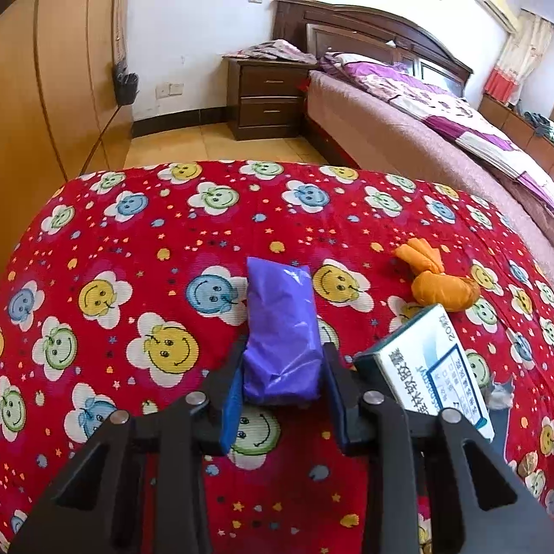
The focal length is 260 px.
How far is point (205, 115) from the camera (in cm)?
142.2
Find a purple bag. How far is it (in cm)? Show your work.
Pixel: (282, 354)
Edge pixels: (249, 330), (319, 333)
Apparent size = √((319 − 249)² + (333 − 330)²) = 70 px
Real size ≈ 3.0 cm
Depth = focal length × real size / apparent size = 260 × 3.0 / 70 = 11.1 cm
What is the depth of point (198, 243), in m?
0.160
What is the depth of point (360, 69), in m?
1.026
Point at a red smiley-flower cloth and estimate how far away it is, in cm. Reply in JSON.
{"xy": [119, 304], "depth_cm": 12.8}
